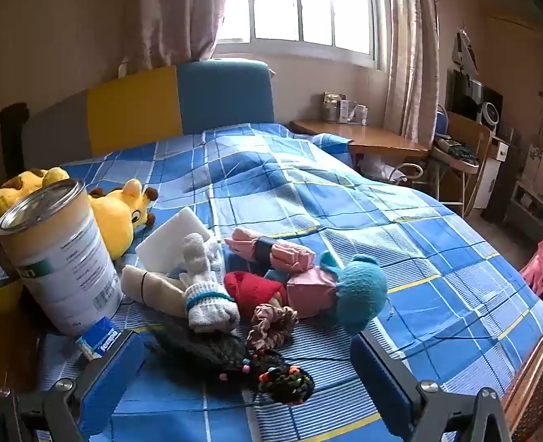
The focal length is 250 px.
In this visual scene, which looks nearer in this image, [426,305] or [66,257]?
[66,257]

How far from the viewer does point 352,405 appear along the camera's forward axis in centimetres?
18.1

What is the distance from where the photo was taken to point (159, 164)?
27.70 inches

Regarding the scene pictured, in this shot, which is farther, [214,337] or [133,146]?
[133,146]

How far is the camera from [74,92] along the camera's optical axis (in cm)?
81.5

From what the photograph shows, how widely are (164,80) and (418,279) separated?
3.296 feet

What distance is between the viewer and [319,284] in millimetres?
273

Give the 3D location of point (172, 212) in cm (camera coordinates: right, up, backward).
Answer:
(-20.0, 2.1, -48.3)

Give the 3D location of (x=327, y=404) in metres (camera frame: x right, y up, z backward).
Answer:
(0.057, -0.165, -0.184)

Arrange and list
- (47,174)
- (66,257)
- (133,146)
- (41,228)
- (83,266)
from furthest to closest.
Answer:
1. (133,146)
2. (47,174)
3. (83,266)
4. (66,257)
5. (41,228)

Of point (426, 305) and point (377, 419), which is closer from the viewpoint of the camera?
point (377, 419)

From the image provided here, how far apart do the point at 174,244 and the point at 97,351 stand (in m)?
0.165

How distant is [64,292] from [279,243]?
0.267 m

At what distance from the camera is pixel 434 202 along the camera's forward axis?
0.572 metres

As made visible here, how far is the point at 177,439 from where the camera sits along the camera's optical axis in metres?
0.143

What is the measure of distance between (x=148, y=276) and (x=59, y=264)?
111 millimetres

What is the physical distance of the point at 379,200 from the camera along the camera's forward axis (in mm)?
542

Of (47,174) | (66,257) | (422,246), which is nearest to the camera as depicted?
(66,257)

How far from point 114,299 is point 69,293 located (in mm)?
70

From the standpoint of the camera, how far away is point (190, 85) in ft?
2.742

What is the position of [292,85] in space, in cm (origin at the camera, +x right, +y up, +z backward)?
(12.5, 73.4, -121.5)

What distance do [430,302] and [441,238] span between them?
0.649ft

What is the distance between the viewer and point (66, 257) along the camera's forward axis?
0.189 m
